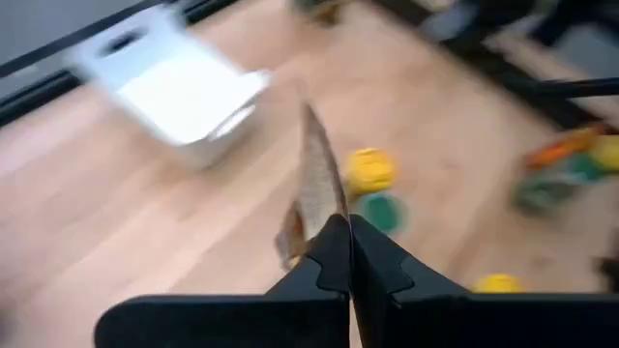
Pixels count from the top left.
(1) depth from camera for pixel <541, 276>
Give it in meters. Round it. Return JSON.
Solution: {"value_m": 0.42}
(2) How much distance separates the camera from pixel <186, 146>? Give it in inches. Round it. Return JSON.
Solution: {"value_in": 13}
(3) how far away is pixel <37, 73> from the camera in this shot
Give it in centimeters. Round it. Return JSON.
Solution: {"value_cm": 41}
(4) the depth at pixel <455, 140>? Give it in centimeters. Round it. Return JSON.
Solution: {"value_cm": 50}
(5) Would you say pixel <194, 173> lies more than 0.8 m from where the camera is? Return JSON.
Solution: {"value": false}
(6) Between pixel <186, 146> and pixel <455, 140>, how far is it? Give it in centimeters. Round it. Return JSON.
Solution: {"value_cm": 40}
